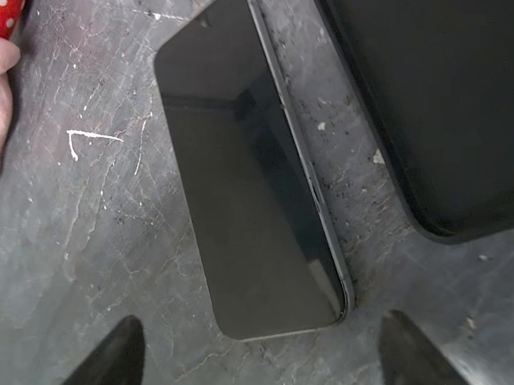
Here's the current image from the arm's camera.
From the fingertips, the distance to the phone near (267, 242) comes to 6.4 cm.
